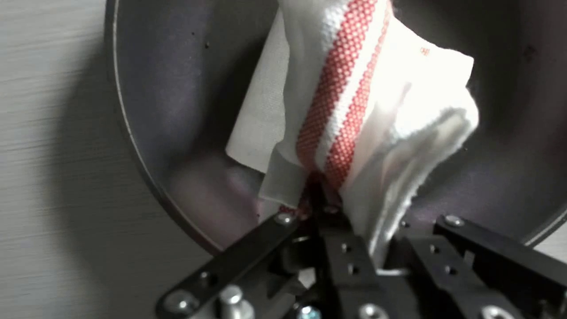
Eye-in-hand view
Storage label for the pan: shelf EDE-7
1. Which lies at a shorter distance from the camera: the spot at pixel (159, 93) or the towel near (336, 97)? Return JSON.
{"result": "towel near (336, 97)"}
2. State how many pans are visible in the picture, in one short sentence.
There is one pan visible.
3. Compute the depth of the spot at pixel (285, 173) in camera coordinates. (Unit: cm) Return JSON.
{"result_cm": 15.3}
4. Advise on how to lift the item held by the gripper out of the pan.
Keep a firm grip on the fabric and lift it straight up slowly so it doesn't snag on the pan's rim.
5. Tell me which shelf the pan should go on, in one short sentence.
The pan should go on shelf EDE-7.
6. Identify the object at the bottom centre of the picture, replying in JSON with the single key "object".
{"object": "black robot gripper"}
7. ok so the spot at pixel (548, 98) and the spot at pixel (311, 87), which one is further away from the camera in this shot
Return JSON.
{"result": "spot at pixel (548, 98)"}
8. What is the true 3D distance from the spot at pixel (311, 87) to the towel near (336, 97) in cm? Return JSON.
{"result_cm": 1.2}
